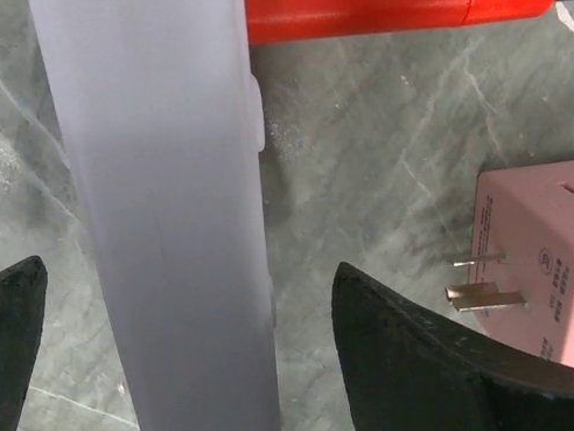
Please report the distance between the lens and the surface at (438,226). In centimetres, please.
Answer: 19.6
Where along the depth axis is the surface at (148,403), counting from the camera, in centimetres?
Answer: 9.8
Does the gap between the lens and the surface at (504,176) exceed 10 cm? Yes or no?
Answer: Yes
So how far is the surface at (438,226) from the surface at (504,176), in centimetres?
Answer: 2.8
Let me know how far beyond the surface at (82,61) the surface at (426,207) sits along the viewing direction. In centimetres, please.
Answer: 12.3
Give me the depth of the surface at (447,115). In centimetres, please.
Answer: 17.7
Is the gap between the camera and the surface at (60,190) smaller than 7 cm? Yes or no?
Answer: No
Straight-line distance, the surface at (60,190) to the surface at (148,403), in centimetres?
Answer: 8.3
